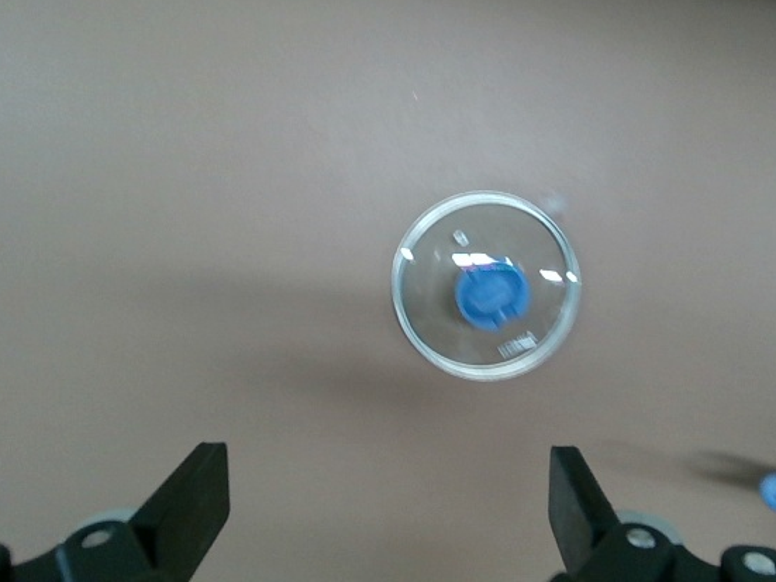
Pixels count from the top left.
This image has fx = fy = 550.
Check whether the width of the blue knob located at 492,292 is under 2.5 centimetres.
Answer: No
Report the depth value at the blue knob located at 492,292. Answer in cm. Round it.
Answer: Approximately 46 centimetres
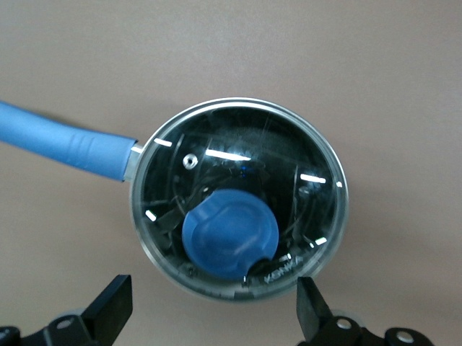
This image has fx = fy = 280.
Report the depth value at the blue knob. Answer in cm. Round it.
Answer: Approximately 18 centimetres
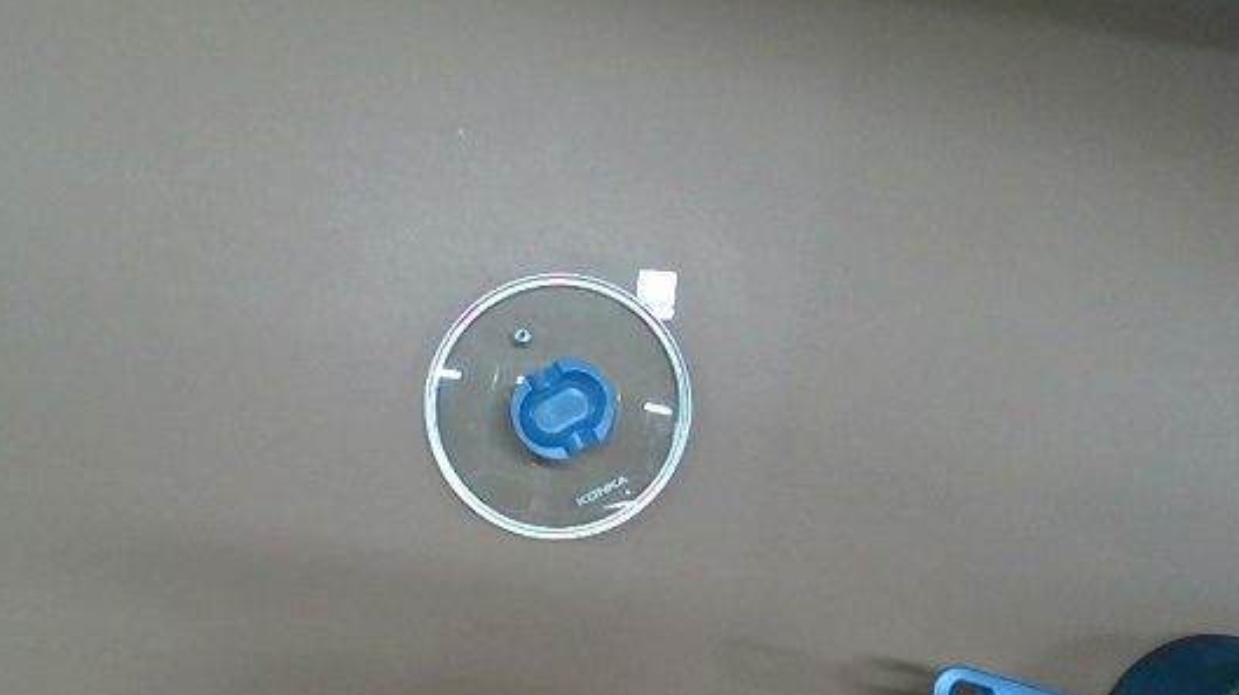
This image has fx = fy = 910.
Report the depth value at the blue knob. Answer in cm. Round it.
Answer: Approximately 54 centimetres
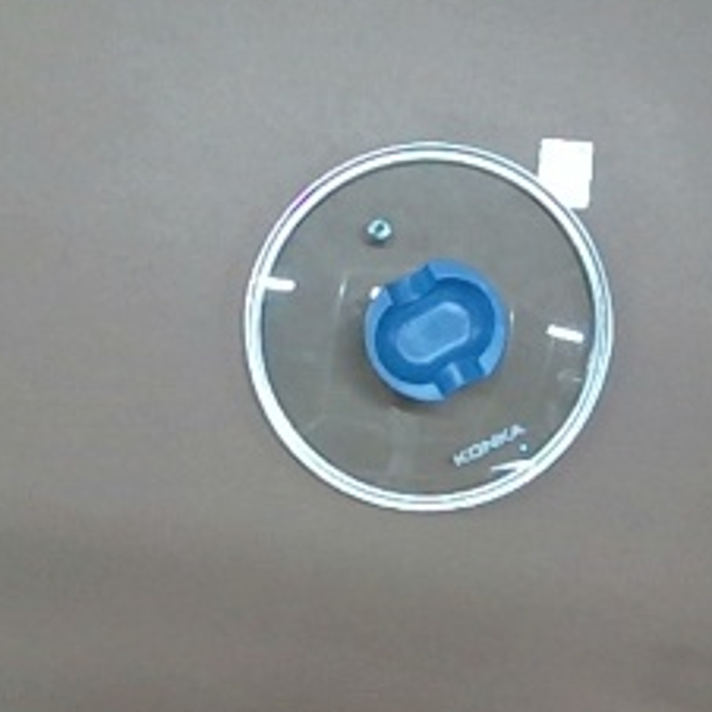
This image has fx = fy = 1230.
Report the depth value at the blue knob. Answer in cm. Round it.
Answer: Approximately 52 centimetres
